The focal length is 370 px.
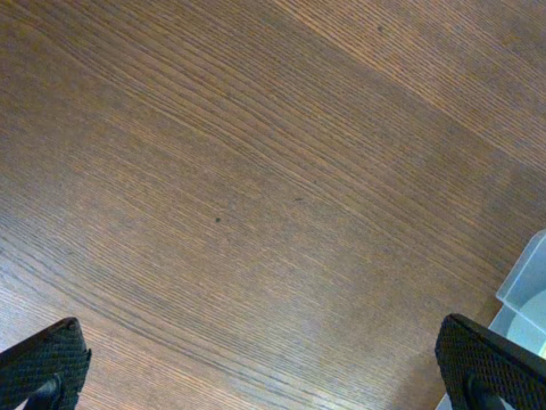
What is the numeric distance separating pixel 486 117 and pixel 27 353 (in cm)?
31.8

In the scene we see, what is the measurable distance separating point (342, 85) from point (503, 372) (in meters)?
0.237

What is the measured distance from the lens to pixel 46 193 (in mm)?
270

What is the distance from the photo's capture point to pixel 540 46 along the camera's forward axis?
11.09 inches

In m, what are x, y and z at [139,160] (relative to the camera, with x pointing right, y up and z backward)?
(-0.099, 0.033, -0.272)

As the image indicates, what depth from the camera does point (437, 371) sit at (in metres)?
0.316

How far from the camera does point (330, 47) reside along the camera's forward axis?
0.888ft

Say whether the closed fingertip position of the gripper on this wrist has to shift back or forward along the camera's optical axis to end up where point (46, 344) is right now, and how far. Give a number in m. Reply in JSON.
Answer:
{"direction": "back", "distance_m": 0.018}

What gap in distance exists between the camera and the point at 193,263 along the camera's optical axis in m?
0.286

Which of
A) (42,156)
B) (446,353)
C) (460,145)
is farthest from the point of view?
(460,145)

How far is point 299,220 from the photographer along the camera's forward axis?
0.944 feet

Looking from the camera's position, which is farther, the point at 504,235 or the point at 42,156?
the point at 504,235

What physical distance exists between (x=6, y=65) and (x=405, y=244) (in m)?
0.325

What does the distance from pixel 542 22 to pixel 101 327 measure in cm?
41.2

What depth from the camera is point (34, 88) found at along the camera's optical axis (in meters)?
0.259

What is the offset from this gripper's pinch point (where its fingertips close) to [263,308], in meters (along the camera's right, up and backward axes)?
(-0.005, -0.049, -0.201)

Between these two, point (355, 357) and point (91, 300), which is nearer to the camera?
point (91, 300)

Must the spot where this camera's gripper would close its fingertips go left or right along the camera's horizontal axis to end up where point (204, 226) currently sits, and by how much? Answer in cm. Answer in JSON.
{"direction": "left", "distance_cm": 5.0}

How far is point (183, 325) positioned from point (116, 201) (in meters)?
0.111

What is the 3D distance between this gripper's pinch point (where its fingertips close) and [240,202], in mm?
192

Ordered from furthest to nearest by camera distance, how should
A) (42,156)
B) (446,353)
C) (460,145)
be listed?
(460,145) → (42,156) → (446,353)

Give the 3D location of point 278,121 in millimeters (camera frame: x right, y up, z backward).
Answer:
(4, 62, -276)

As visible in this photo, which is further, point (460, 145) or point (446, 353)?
point (460, 145)

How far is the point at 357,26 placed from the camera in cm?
27.0

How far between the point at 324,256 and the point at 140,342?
0.162 m

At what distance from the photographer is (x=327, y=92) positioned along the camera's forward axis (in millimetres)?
275

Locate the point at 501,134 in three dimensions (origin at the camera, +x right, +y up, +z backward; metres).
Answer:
(0.178, 0.055, -0.289)
